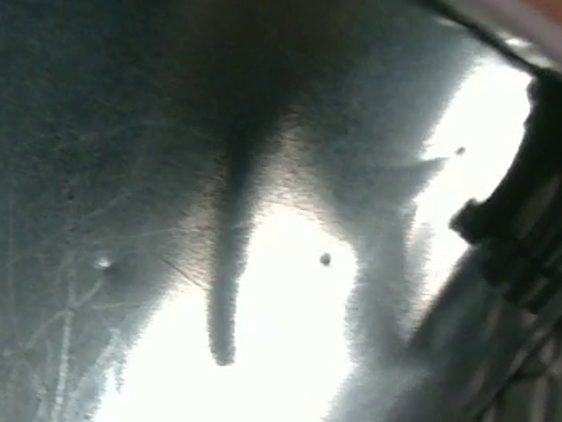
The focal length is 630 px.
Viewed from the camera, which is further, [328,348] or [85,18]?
[328,348]

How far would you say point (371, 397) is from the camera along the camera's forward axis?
11.2cm

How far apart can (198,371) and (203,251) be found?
2.3cm

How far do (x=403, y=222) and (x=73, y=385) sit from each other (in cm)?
6.3

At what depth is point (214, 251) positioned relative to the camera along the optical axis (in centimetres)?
10.0

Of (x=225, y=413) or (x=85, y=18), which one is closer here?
(x=85, y=18)

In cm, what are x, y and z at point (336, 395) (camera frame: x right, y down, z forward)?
(1.0, 3.4, 11.2)

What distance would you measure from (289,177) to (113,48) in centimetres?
3.0

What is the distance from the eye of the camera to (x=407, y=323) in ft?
0.347

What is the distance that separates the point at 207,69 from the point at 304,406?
0.061 metres

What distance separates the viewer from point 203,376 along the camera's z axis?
10.9cm

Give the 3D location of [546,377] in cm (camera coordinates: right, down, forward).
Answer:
(4.4, 2.8, 10.0)

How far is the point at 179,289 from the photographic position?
0.102 meters

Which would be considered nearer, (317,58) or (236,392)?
(317,58)

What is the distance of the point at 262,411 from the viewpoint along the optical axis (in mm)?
113

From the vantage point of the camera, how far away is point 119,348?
0.348 ft

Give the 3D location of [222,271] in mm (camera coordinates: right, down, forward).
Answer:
(-9, 10, 101)

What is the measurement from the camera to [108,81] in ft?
0.292

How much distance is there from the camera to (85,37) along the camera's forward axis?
0.087m

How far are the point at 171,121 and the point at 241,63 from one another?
0.042 feet

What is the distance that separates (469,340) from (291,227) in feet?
0.126
